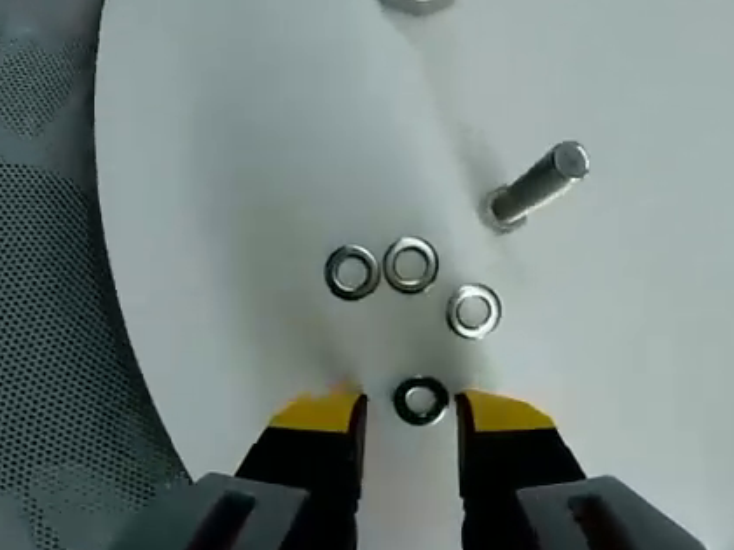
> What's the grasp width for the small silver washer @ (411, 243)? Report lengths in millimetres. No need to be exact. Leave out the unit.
19
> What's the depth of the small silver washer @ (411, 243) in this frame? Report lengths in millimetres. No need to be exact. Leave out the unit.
130
